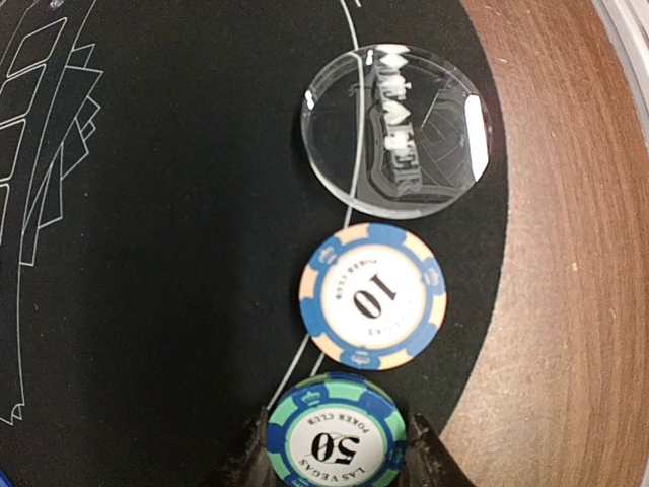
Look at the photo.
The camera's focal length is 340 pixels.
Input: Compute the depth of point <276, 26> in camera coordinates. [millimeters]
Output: 113 millimeters
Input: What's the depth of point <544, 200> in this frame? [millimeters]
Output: 103 millimeters
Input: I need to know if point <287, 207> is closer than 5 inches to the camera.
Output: yep
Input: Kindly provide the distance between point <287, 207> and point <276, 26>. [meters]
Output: 0.076 meters
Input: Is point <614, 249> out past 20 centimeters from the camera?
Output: nope
